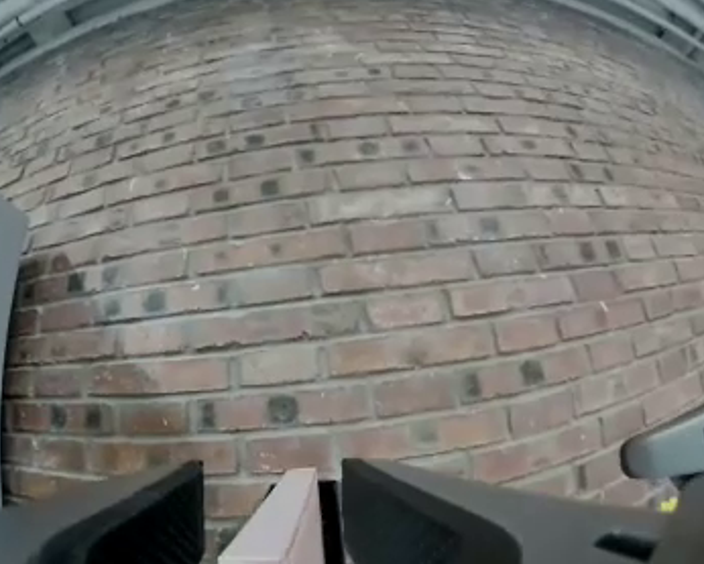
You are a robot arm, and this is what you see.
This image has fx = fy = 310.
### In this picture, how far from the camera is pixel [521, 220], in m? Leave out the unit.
0.529

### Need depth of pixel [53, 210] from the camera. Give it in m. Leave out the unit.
0.431

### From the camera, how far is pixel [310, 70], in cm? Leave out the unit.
62.6

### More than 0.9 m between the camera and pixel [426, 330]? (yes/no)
No.

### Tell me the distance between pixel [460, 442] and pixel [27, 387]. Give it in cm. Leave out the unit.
68.1

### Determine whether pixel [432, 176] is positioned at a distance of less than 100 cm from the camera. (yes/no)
Yes.

